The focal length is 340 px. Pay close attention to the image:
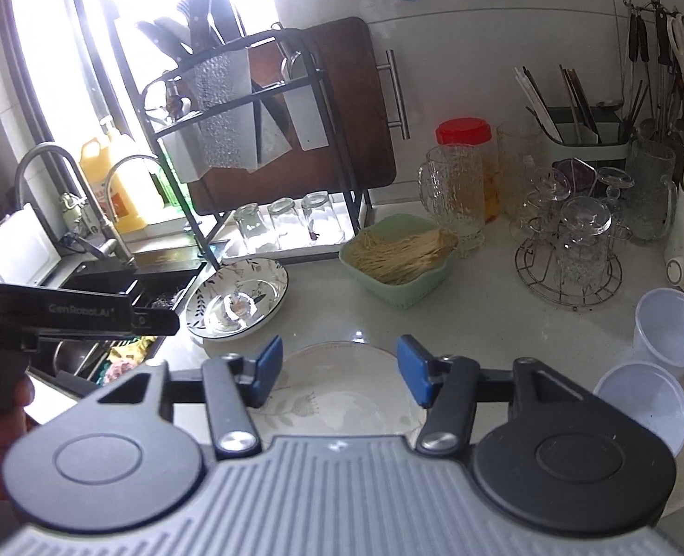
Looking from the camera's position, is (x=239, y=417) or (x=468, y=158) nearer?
(x=239, y=417)

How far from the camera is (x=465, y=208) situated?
1.548 feet

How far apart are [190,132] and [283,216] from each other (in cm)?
22.0

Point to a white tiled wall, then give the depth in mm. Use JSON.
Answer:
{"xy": [497, 42], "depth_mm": 418}

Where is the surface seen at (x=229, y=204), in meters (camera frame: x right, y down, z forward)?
(-0.218, -0.139, 0.626)

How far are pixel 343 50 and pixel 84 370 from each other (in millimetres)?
804

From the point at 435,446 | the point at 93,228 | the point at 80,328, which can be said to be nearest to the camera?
the point at 435,446

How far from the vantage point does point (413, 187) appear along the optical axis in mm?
645

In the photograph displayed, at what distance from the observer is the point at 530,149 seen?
443 millimetres

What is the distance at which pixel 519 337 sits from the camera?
36.4cm

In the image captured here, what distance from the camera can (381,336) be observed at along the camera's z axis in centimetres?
42.4

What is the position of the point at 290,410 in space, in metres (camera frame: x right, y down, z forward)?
(-0.056, 0.146, 0.356)

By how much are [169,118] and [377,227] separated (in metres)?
0.372

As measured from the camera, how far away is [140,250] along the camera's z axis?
0.838m

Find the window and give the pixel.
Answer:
(56, 66)

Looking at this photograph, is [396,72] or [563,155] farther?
[396,72]

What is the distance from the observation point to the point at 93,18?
1.784 feet

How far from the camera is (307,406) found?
35.9cm

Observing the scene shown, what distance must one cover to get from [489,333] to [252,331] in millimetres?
311
